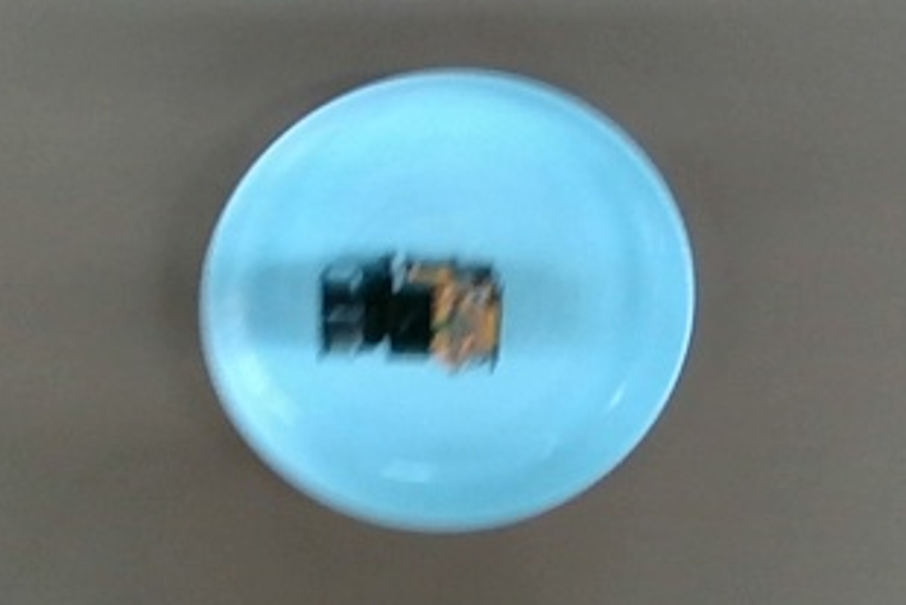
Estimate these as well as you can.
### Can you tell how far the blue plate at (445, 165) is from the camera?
The blue plate at (445, 165) sits about 424 mm away.

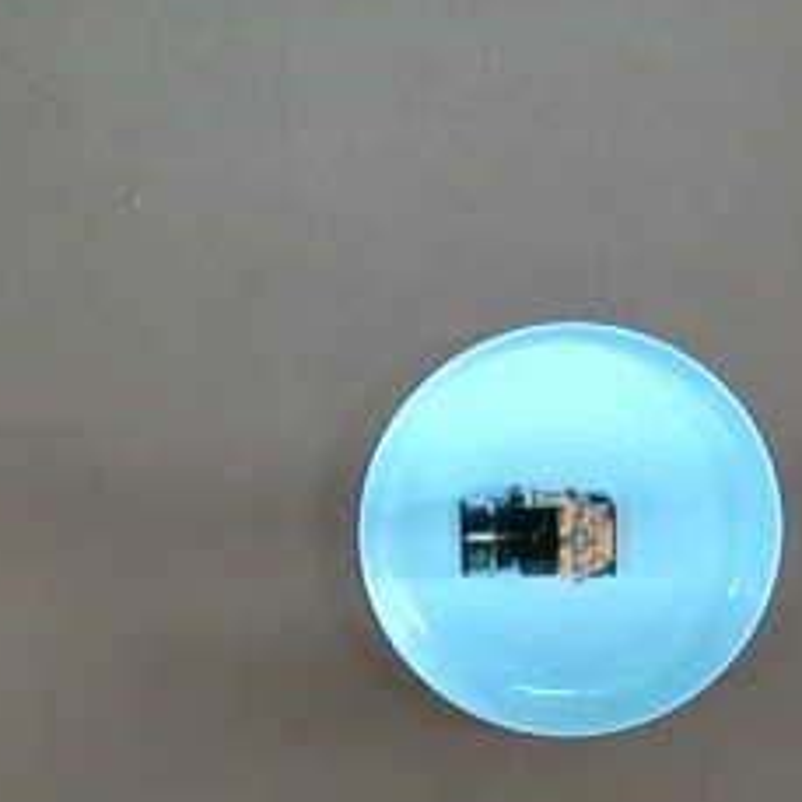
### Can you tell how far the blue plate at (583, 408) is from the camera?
The blue plate at (583, 408) sits about 599 mm away.

